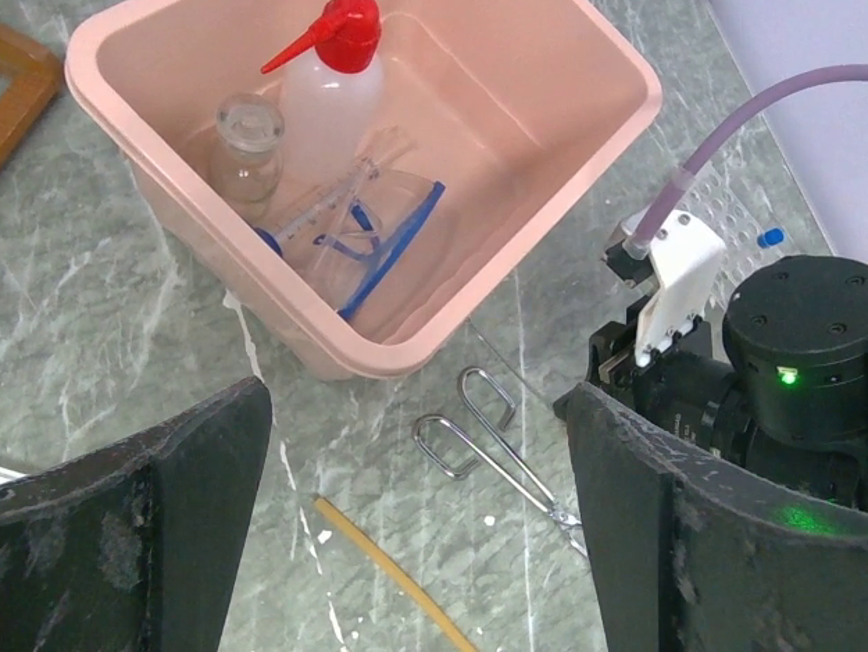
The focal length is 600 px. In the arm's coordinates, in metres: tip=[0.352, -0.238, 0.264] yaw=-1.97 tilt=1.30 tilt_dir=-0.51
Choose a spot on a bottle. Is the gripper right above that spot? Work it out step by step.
Bottle: at (331, 92)
Going straight down, the gripper lands at: (279, 493)
Error right in the image ≈ -0.008 m (measured in the arm's xy plane; from this camera angle, the point appears right of the landing spot)
Error up in the image ≈ 0.216 m
Image right, in the arm's axes = (cos(yaw), sin(yaw)) = (cos(-1.97), sin(-1.97)) = (-0.389, -0.921)
Image up, in the arm's axes = (-sin(yaw), cos(yaw)) = (0.921, -0.389)
Move = error right × image right + error up × image up = -0.008 × (-0.389, -0.921) + 0.216 × (0.921, -0.389) = (0.202, -0.077) m
Goal = tip + move = (0.352, -0.238) + (0.202, -0.077) = (0.554, -0.315) m
Distance to move = √(0.202² + (-0.077)²) = 0.216 m
Lined up (within 0.02 m)? 0.216 ≥ 0.02, so no
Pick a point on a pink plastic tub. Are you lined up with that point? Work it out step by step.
Pink plastic tub: at (522, 89)
Going straight down, the gripper lands at: (279, 493)
Error right in the image ≈ 0.137 m
Error up in the image ≈ 0.293 m
Image right, in the arm's axes = (cos(yaw), sin(yaw)) = (cos(-1.97), sin(-1.97)) = (-0.389, -0.921)
Image up, in the arm's axes = (-sin(yaw), cos(yaw)) = (0.921, -0.389)
Move = error right × image right + error up × image up = 0.137 × (-0.389, -0.921) + 0.293 × (0.921, -0.389) = (0.217, -0.240) m
Goal = tip + move = (0.352, -0.238) + (0.217, -0.240) = (0.569, -0.478) m
Distance to move = √(0.217² + (-0.240)²) = 0.324 m
Lined up (within 0.02 m)? 0.324 ≥ 0.02, so no
